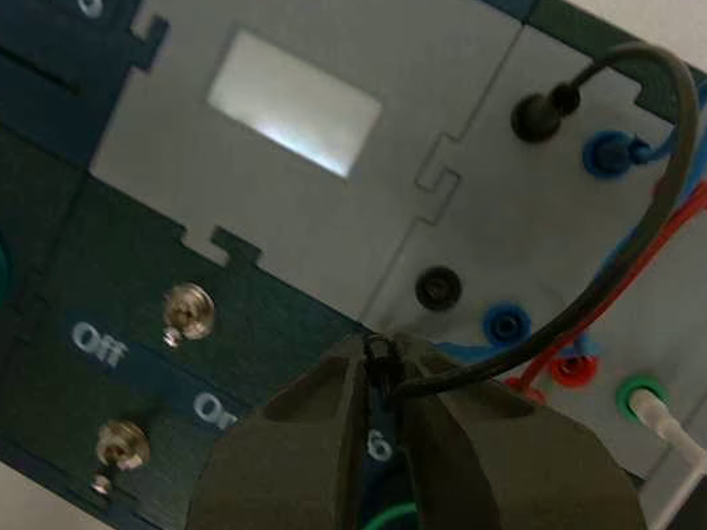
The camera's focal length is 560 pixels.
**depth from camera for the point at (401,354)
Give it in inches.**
4.8 inches

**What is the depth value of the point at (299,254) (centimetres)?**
17.4 centimetres

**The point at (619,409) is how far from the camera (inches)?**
6.7 inches

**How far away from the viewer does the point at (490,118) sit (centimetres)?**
16.2 centimetres

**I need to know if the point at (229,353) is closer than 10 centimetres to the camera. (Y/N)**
N

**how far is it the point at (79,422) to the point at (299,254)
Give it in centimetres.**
9.8 centimetres

